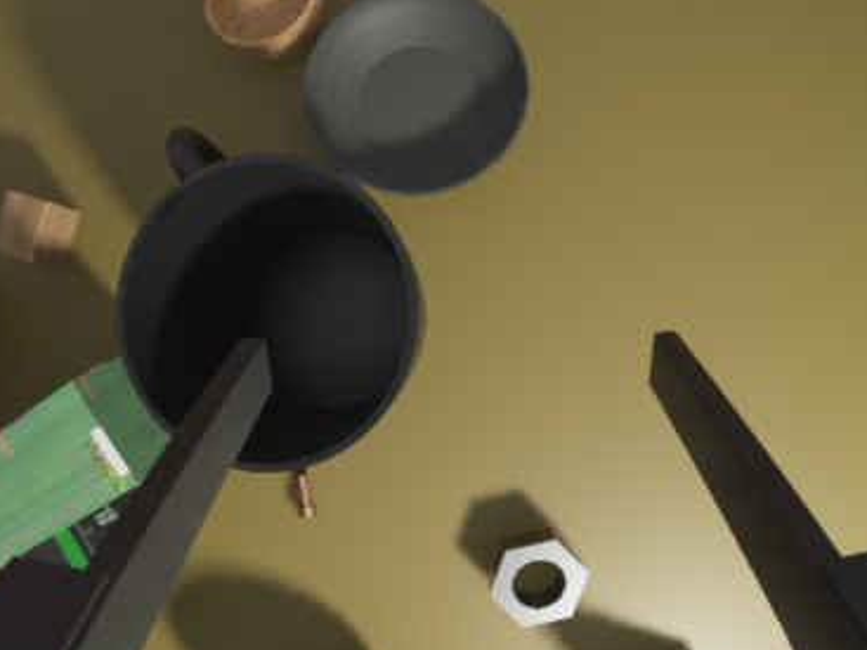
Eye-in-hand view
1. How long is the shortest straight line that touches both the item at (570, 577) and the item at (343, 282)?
3.3 inches
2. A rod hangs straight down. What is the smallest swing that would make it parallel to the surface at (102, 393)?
0 degrees
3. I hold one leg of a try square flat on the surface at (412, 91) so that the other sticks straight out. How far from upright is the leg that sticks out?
0 degrees
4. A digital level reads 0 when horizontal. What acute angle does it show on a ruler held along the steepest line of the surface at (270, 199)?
89 degrees
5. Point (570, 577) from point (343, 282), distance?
6.6 inches
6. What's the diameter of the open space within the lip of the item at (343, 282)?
3.4 inches
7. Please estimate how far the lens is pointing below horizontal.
88 degrees
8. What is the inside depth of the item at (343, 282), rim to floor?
4.5 inches
